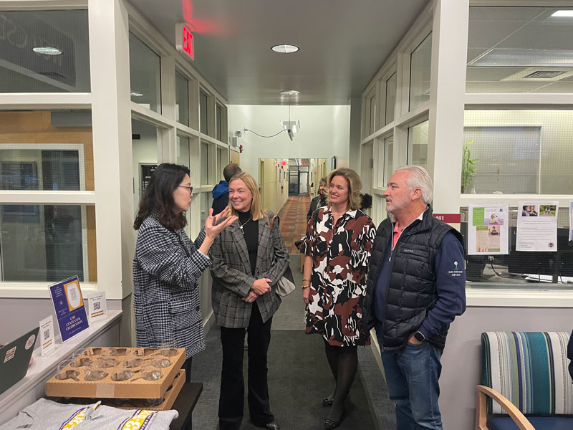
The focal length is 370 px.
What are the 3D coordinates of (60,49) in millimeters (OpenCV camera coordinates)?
(-1377, -1006, 2275)

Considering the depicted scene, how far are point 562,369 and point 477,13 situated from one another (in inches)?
81.7

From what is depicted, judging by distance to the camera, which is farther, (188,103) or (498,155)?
(188,103)

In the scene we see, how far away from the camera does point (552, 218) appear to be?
2.22m

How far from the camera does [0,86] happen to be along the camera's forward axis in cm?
226

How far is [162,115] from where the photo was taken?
313cm

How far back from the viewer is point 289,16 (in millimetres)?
2525

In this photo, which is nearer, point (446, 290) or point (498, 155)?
point (446, 290)

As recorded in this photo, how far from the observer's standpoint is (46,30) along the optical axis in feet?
7.49

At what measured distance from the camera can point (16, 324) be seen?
2287 millimetres

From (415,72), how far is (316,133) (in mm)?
5683

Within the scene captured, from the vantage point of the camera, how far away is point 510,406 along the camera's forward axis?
1.82 meters

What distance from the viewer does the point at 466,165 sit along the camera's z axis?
89.6 inches

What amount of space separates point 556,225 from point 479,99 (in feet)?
2.90

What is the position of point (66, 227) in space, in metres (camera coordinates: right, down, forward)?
(-1.38, 0.08, 2.34)

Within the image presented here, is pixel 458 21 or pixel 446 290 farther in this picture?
pixel 458 21

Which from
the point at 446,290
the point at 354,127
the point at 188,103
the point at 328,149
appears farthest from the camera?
the point at 328,149

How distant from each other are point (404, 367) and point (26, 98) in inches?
102

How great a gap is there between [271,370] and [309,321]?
1032mm

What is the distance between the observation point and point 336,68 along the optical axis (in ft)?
12.4

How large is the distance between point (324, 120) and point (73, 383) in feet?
25.6

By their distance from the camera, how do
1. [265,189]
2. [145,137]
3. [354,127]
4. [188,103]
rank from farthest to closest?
[265,189]
[354,127]
[188,103]
[145,137]

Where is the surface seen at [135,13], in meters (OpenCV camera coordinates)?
(-0.97, -1.29, 2.38)
